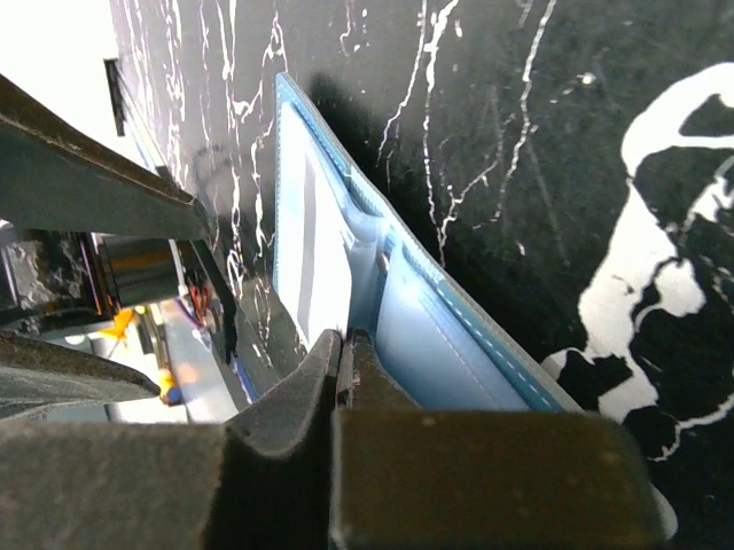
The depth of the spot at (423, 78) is 11.4 centimetres.
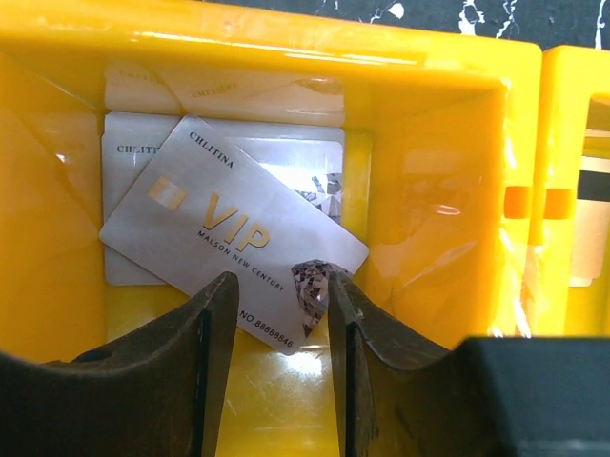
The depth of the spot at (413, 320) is 13.7 centimetres.
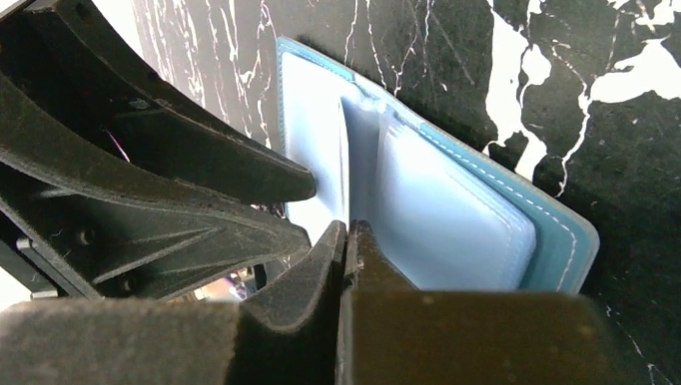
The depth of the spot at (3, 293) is 34.9 centimetres.
